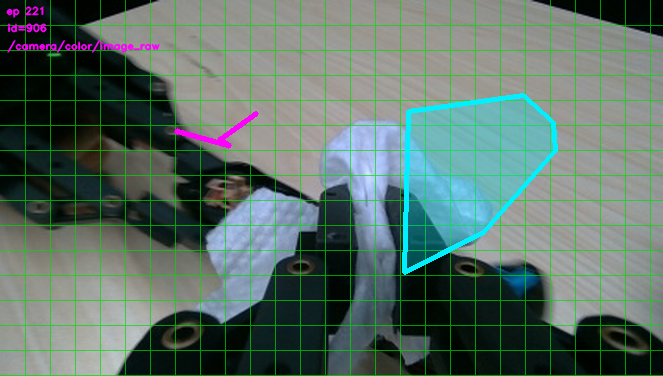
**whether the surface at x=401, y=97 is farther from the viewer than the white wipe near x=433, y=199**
Yes.

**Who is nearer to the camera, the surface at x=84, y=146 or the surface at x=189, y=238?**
surface at x=189, y=238

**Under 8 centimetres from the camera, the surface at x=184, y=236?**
No.

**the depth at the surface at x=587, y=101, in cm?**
26.2

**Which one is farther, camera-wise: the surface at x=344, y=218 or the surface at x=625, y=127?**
surface at x=625, y=127

